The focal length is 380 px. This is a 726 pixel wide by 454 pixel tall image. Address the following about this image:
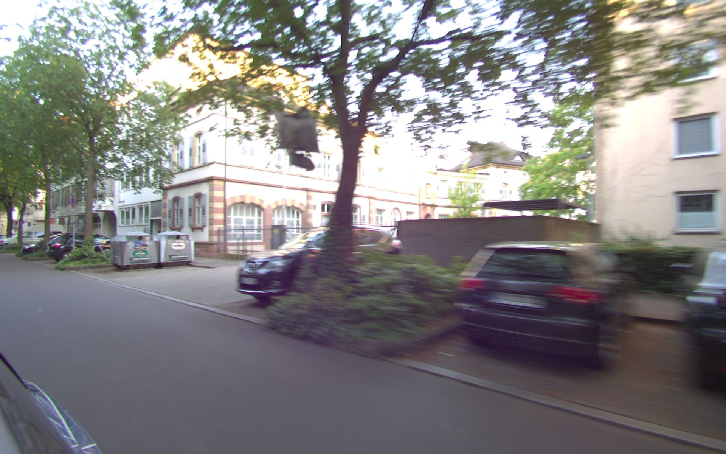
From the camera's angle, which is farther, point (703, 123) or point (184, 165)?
point (184, 165)

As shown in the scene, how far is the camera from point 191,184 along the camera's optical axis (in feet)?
74.8

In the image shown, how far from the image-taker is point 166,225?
83.4 feet

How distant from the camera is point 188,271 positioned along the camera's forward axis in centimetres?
1601

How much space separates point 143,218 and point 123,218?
550cm

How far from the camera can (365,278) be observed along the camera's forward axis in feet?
21.6

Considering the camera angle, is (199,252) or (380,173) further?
(380,173)

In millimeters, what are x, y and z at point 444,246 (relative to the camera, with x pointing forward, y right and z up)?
(11692, 2682, -618)

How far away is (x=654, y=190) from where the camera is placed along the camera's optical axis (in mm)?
14860

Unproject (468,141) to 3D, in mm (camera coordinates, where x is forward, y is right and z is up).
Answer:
(10040, 2955, 2180)

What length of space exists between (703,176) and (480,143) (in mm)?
10123

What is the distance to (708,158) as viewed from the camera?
13.8m

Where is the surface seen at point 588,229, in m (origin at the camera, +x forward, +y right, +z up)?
(13.76, 8.44, -0.12)

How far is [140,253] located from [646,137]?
2128 centimetres

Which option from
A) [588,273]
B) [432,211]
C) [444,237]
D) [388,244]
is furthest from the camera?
[432,211]

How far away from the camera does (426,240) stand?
39.7ft

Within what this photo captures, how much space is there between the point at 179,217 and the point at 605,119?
76.6 feet

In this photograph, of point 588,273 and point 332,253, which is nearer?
point 588,273

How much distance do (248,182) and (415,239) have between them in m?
13.8

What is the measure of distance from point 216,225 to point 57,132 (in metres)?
8.35

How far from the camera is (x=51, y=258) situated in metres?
20.0

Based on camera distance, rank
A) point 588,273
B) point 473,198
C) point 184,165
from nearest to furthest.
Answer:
1. point 588,273
2. point 184,165
3. point 473,198

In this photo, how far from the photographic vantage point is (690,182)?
14.2m
